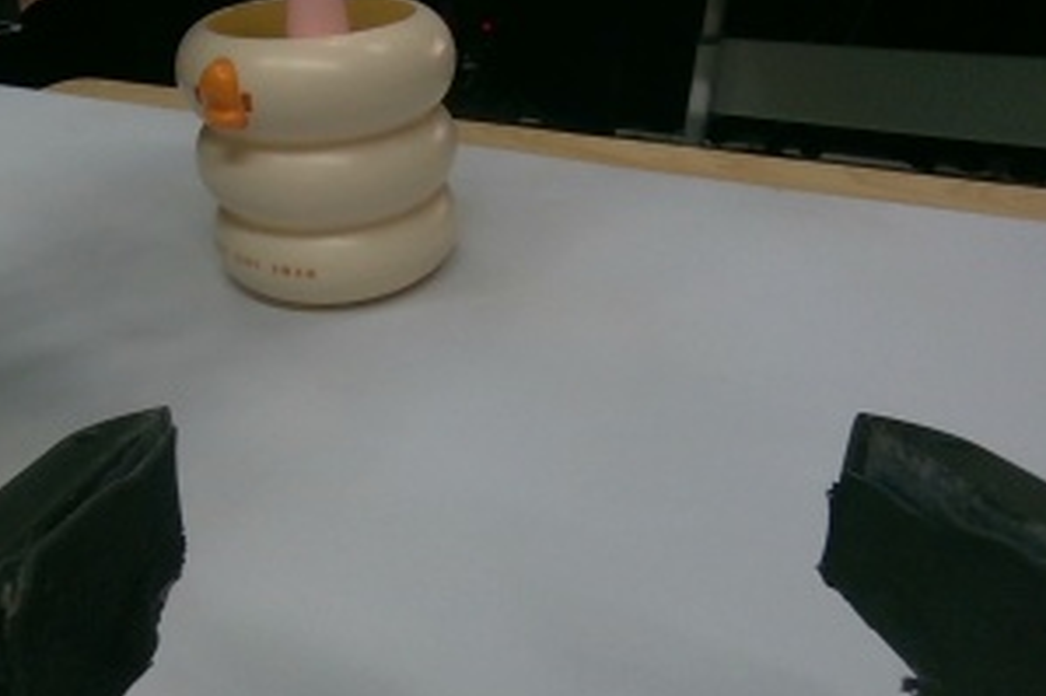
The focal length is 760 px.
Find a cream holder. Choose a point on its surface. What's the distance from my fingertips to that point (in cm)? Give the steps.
Where the fingertips would meet: at (485, 452), depth ≈ 11.2 cm
Cream holder: at (327, 145), depth ≈ 26.3 cm
Forward = object depth - fingertip depth = 26.3 - 11.2 = 15.1 cm
Right of the fingertips ≈ -4.3 cm
Down from the fingertips ≈ -9.8 cm
Straight-line distance = √(forward² + right² + down²) = √(15.1² + (-4.3)² + (-9.8)²) = 18.5 cm
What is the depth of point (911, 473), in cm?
7.7
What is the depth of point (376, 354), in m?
0.277
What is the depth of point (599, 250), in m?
0.334
